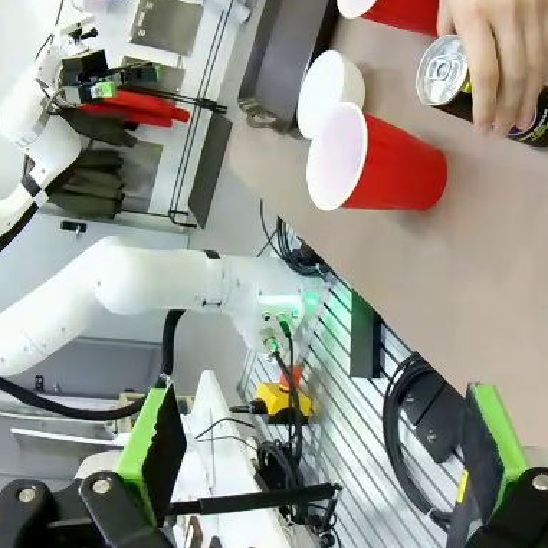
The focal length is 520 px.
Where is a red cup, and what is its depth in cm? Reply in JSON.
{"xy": [367, 164], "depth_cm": 41.9}
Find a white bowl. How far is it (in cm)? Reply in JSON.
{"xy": [331, 84], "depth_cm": 59.6}
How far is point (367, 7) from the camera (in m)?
0.435
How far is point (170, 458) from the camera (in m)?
0.123
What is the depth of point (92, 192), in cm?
367.2
